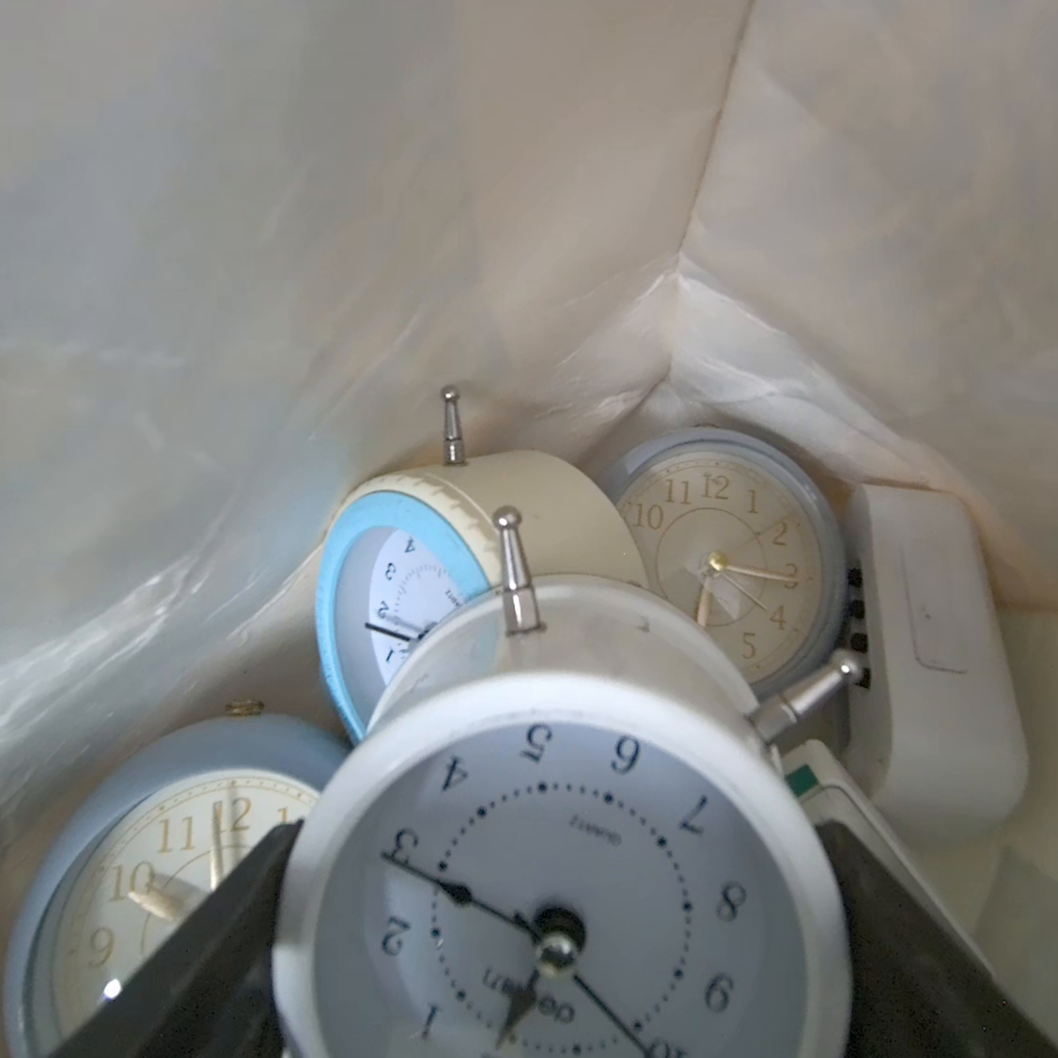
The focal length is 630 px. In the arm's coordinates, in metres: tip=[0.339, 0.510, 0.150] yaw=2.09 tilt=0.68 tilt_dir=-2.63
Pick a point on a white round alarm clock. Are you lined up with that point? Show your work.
White round alarm clock: at (553, 886)
Going straight down, the gripper lands at: (564, 861)
Offset right in the image ≈ -0.002 m
Offset up in the image ≈ 0.001 m
Image right, in the arm's axes = (cos(yaw), sin(yaw)) = (cos(2.09), sin(2.09)) = (-0.496, 0.868)
Image up, in the arm's axes = (-sin(yaw), cos(yaw)) = (-0.868, -0.496)
Move = offset right · image right + offset up · image up = -0.002 · (-0.496, 0.868) + 0.001 · (-0.868, -0.496) = (0.000, -0.002) m
Goal = tip + move = (0.339, 0.510) + (0.000, -0.002) = (0.339, 0.508) m
Distance to move = √(0.000² + (-0.002)²) = 0.002 m
Lined up (within 0.02 m)? 0.002 < 0.02, so yes
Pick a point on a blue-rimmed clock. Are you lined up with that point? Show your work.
Blue-rimmed clock: at (380, 592)
Going straight down, the gripper lands at: (564, 861)
Offset right in the image ≈ -0.048 m
Offset up in the image ≈ 0.043 m
Image right, in the arm's axes = (cos(yaw), sin(yaw)) = (cos(2.09), sin(2.09)) = (-0.496, 0.868)
Image up, in the arm's axes = (-sin(yaw), cos(yaw)) = (-0.868, -0.496)
Move = offset right · image right + offset up · image up = -0.048 · (-0.496, 0.868) + 0.043 · (-0.868, -0.496) = (-0.014, -0.063) m
Goal = tip + move = (0.339, 0.510) + (-0.014, -0.063) = (0.325, 0.447) m
Distance to move = √((-0.014)² + (-0.063)²) = 0.065 m
Lined up (within 0.02 m)? 0.065 ≥ 0.02, so no
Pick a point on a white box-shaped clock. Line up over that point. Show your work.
White box-shaped clock: at (934, 654)
Going straight down, the gripper lands at: (564, 861)
Offset right in the image ≈ 0.097 m
Offset up in the image ≈ 0.030 m
Image right, in the arm's axes = (cos(yaw), sin(yaw)) = (cos(2.09), sin(2.09)) = (-0.496, 0.868)
Image up, in the arm's axes = (-sin(yaw), cos(yaw)) = (-0.868, -0.496)
Move = offset right · image right + offset up · image up = 0.097 · (-0.496, 0.868) + 0.030 · (-0.868, -0.496) = (-0.074, 0.069) m
Goal = tip + move = (0.339, 0.510) + (-0.074, 0.069) = (0.265, 0.579) m
Distance to move = √((-0.074)² + 0.069²) = 0.101 m
Lined up before the move (within 0.02 m)? 0.101 ≥ 0.02, so no
